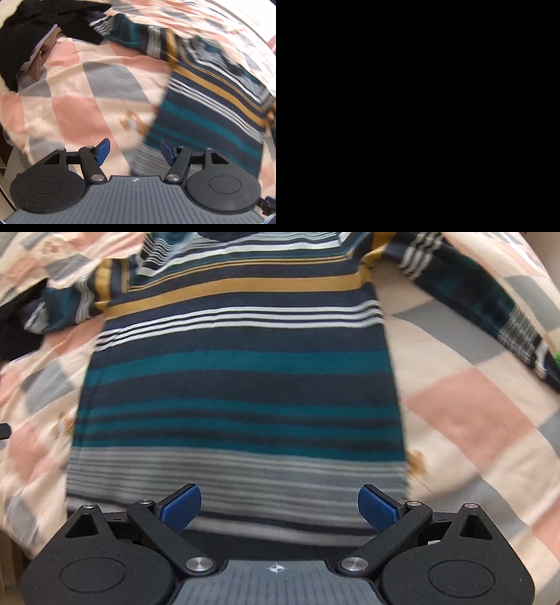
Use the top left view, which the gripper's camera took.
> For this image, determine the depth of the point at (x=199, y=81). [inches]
13.8
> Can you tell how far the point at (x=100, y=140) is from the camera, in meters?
0.273
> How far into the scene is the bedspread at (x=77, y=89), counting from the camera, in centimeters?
30.1
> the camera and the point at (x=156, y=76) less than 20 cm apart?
No
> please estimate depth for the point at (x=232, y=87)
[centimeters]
35.7
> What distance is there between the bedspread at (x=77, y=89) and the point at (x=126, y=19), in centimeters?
31.9
